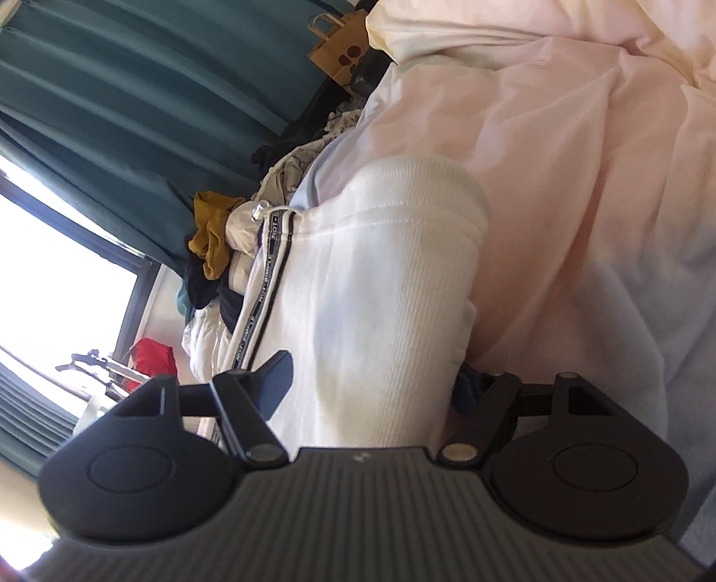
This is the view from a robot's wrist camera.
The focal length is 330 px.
> How far away from the viewer does the surface at (342, 84) sit in mm? Roughly is fine. Reply in plain English.
1116 mm or so.
> What's nearer the camera in this picture, the surface at (543, 324) or the surface at (463, 68)? Reply in plain English.
That's the surface at (543, 324).
> How much distance separates the camera from the surface at (377, 17) in mm? Roughly is fine. Reply in plain English.
Around 360 mm.
